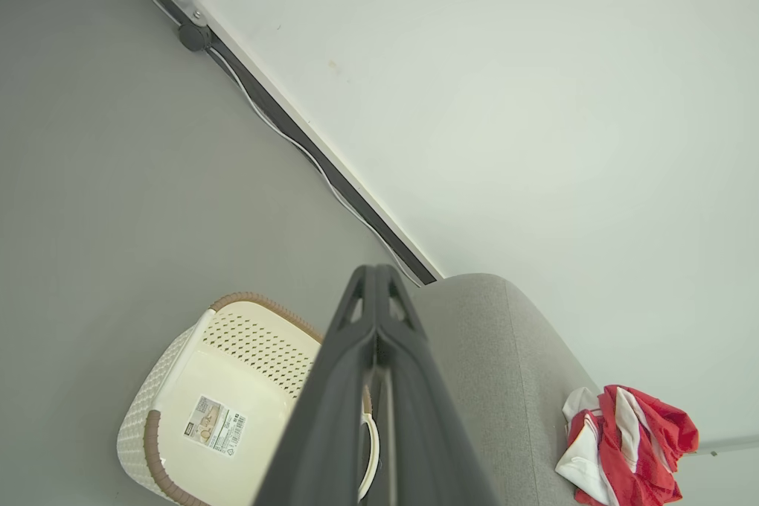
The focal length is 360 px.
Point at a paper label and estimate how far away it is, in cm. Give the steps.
Position in the image: (217, 423)
Opposite edges: (190, 415), (241, 437)
Size in pixels = √((241 - 190)² + (437 - 415)²) = 56 px
Physical size ≈ 7.9 cm
Depth = focal length × physical size / size in pixels = 360 × 7.9 / 56 = 50.8 cm
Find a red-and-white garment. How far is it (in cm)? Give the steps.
Position in the image: (631, 436)
Opposite edges: (569, 435), (675, 470)
Size in pixels = √((675 - 569)² + (470 - 435)²) = 112 px
Physical size ≈ 14.2 cm
Depth = focal length × physical size / size in pixels = 360 × 14.2 / 112 = 45.6 cm
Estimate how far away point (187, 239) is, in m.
0.566
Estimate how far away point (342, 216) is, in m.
0.912
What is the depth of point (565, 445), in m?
0.522
